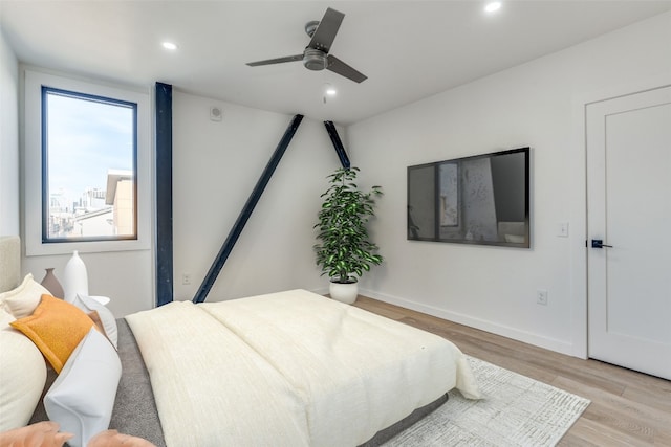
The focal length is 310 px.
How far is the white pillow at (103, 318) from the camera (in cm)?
167.6
